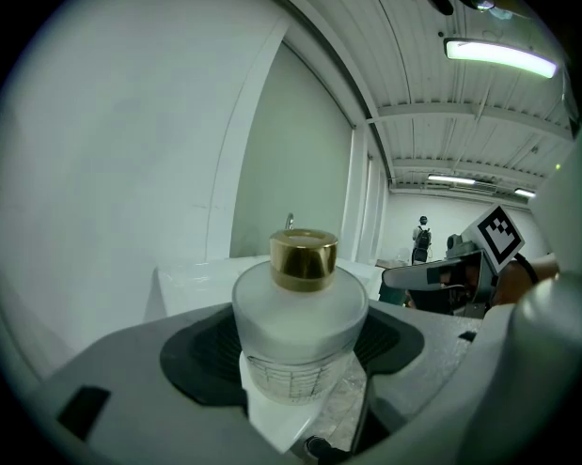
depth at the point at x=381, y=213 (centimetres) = 327
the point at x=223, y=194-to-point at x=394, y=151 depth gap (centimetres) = 213
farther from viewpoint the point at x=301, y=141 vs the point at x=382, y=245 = point at x=382, y=245
